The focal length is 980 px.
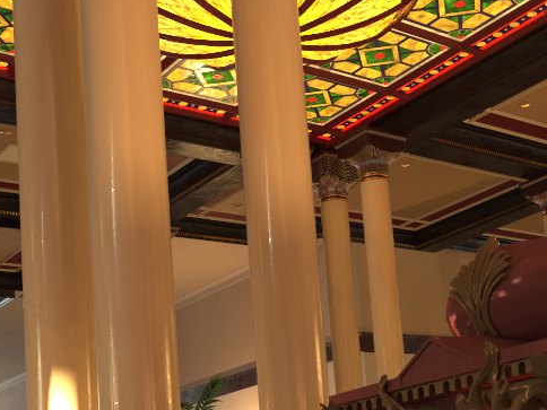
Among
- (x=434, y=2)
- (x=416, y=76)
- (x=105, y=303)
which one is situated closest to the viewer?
(x=105, y=303)

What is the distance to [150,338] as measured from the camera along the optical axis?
14.3 ft

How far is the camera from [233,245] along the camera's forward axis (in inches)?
707

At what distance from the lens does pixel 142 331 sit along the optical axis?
436cm

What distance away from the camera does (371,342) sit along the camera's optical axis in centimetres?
1626

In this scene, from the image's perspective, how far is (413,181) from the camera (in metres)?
14.9

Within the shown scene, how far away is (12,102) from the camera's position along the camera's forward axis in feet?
36.6

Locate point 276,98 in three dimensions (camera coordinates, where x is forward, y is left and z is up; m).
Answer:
(5.20, -0.02, 0.53)

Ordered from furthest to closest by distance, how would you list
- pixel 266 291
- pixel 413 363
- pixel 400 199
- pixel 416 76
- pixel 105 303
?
pixel 400 199 > pixel 416 76 > pixel 266 291 > pixel 105 303 > pixel 413 363

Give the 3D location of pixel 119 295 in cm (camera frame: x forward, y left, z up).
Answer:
(441, 66, -40)

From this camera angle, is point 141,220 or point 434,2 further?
point 434,2

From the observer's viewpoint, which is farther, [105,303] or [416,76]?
[416,76]

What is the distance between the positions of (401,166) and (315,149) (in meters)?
1.64

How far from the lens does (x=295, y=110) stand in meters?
5.22

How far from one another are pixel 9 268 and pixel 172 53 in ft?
29.8

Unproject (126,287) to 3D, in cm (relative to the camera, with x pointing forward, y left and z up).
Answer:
(442, 63, -37)

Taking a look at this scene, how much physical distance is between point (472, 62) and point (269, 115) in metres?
6.45

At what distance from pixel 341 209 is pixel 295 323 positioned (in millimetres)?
7969

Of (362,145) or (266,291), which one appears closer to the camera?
(266,291)

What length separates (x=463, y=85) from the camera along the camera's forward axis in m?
11.5

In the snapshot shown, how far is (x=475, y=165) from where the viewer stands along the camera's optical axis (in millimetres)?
13539

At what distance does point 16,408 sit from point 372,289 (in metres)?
19.6

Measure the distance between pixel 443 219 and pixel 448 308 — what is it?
15722 mm
